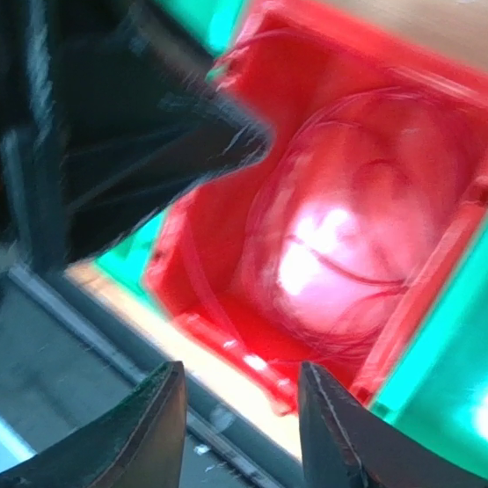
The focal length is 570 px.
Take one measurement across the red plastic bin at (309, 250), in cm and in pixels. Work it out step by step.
Physical size ≈ 16.6 cm
Opposite edges: (235, 364), (406, 42)
Size in pixels = √((406 - 235)² + (364 - 42)²) = 365 px
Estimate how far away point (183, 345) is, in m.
0.371
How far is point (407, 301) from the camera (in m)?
0.213
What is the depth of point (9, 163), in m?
0.115
